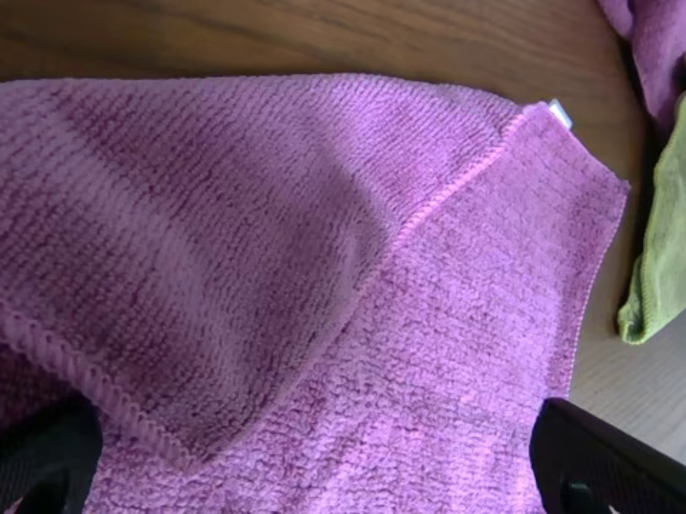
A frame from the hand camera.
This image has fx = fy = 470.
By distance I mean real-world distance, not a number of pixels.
**Question:** What distance separates point [167, 431] from point [109, 230]?
**Answer:** approx. 1.6 in

**Question:** What distance separates point [390, 340] from point [55, 334]?
**Answer:** approx. 4.3 in

**Question:** What distance separates point [12, 242] from point [187, 126]?
**Answer:** approx. 1.9 in

**Question:** How far does the camera sit from point [55, 334]?
**Answer:** approx. 3.0 in

**Question:** Would point [343, 157] be more than 3 in from the camera in this shot? True or false?
**Answer:** true

**Question:** Looking at this photo, what's the depth of point [12, 242]?
**Answer:** approx. 2.9 in

